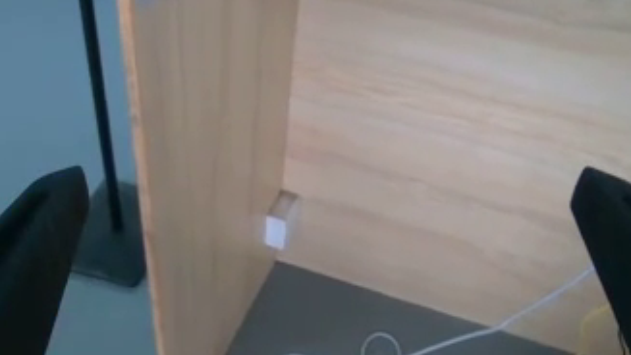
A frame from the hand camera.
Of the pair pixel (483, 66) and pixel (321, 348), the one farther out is pixel (321, 348).
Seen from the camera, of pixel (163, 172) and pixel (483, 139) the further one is pixel (483, 139).
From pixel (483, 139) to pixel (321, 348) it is 0.498 meters.
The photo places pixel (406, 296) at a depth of 1.312 meters.
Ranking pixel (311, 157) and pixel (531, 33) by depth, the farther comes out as pixel (311, 157).
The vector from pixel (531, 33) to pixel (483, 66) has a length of 0.082 meters.
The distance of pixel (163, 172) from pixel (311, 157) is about 0.530 meters.
